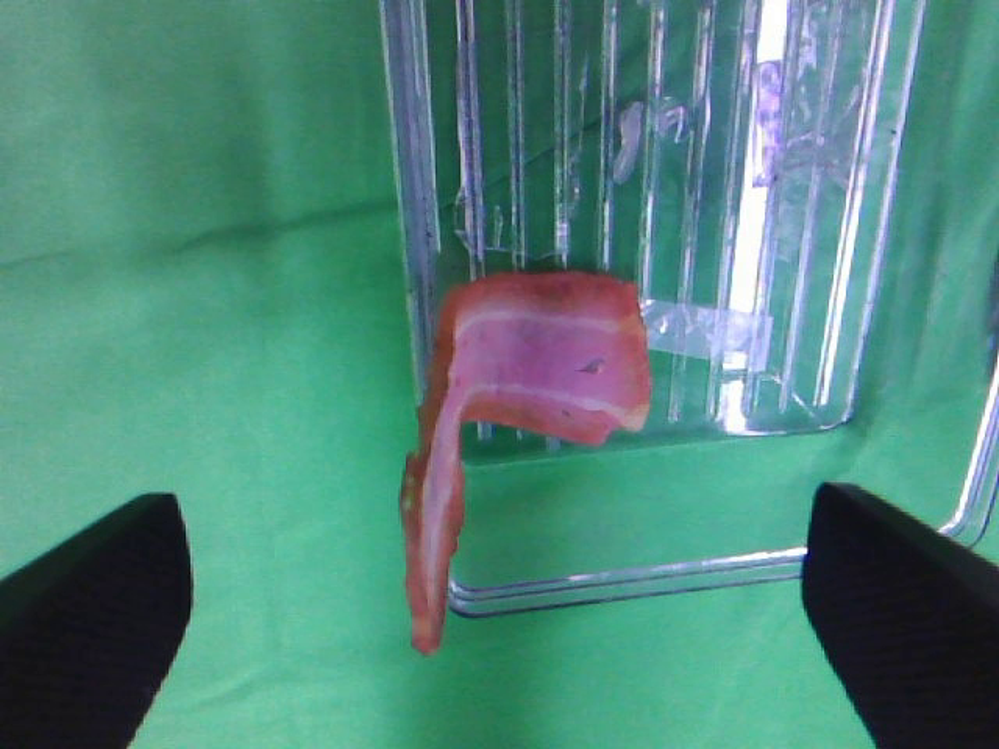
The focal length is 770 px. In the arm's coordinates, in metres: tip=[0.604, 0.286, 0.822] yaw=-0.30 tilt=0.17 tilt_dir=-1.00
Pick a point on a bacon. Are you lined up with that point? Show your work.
Bacon: pixel (539, 351)
Spot straight below the gripper: (453, 333)
Error right in the picture ≈ 0.023 m
Error up in the picture ≈ -0.011 m
Picture right, in the arm's axes = (cos(yaw), sin(yaw)) = (cos(-0.30), sin(-0.30)) = (0.955, -0.296)
Picture up, in the arm's axes = (-sin(yaw), cos(yaw)) = (0.296, 0.955)
Move = error right × picture right + error up × picture up = 0.023 × (0.955, -0.296) + (-0.011) × (0.296, 0.955) = (0.019, -0.017) m
New position = tip + move = (0.604, 0.286) + (0.019, -0.017) = (0.623, 0.269) m
Length of the move = √(0.019² + (-0.017)²) = 0.025 m
Lined up (within 0.02 m)? 0.025 ≥ 0.02, so no
